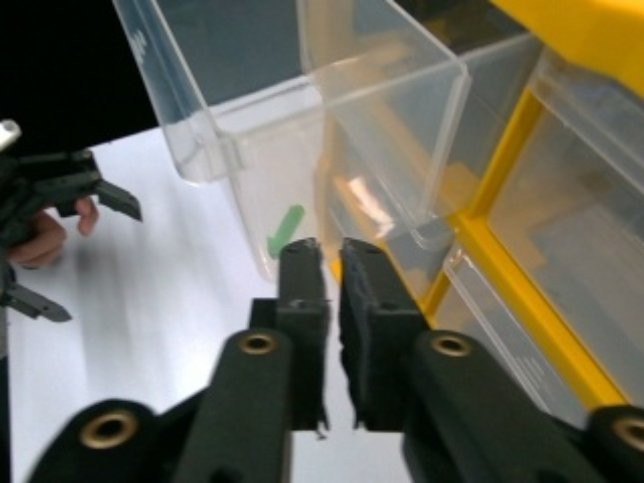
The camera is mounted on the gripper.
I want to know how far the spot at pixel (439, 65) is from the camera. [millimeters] 112 millimeters
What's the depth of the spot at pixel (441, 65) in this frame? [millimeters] 112 millimeters
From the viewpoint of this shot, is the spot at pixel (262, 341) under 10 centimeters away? Yes
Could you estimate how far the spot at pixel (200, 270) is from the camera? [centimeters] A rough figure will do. 42 centimeters
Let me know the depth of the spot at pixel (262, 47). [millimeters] 216 millimeters
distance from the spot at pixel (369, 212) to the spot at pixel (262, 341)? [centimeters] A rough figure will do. 9 centimeters
